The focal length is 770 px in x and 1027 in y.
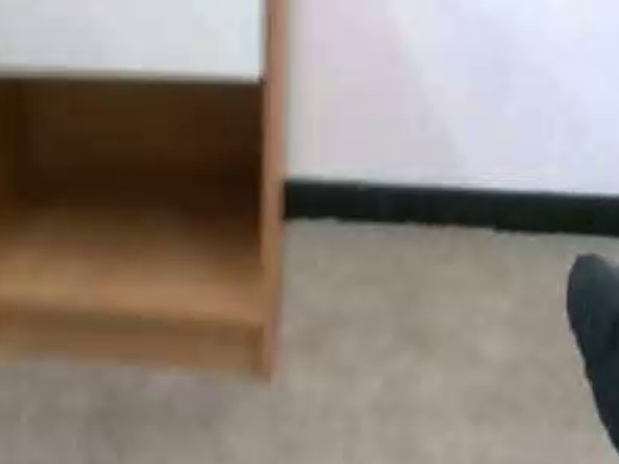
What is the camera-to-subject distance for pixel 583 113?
1.114 meters

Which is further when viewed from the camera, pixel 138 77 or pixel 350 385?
pixel 350 385

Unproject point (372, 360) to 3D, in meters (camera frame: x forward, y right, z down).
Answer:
(0.928, 0.073, 0.116)

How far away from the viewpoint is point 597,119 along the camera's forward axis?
43.98 inches

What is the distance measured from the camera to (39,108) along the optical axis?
3.536ft

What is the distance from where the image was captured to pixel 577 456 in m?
0.830

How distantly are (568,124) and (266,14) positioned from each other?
551 mm

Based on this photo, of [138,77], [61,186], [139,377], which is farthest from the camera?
[61,186]

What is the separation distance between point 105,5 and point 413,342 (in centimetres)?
47.8

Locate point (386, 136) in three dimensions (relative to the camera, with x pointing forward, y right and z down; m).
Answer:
(1.129, 0.108, -0.102)

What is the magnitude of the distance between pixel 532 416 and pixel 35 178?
704mm

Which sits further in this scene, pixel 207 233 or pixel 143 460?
pixel 207 233

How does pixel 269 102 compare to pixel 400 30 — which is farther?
pixel 400 30

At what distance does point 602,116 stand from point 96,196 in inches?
27.79

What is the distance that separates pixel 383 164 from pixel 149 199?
0.345m

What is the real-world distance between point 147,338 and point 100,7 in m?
0.297

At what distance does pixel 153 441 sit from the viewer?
79.9 cm

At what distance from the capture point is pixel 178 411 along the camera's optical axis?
836 millimetres

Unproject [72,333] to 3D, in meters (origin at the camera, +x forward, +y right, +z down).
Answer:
(0.876, -0.281, 0.090)

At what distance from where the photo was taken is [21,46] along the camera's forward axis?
0.749 metres

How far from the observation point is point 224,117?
108.2cm

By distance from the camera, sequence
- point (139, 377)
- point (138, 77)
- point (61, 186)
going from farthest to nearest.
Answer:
point (61, 186) → point (139, 377) → point (138, 77)

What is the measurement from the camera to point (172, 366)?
35.09 inches
